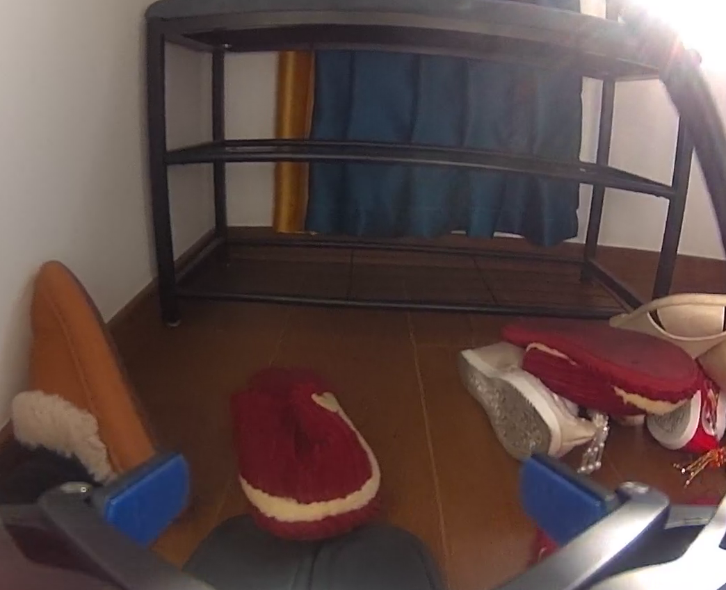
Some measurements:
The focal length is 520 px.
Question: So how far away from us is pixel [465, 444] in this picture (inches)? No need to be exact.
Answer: 20

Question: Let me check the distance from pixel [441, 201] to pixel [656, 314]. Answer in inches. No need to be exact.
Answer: 22

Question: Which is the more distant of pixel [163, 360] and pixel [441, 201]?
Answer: pixel [441, 201]

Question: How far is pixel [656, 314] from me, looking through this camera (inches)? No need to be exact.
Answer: 20

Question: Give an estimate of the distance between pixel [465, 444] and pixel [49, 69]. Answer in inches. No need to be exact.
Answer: 23

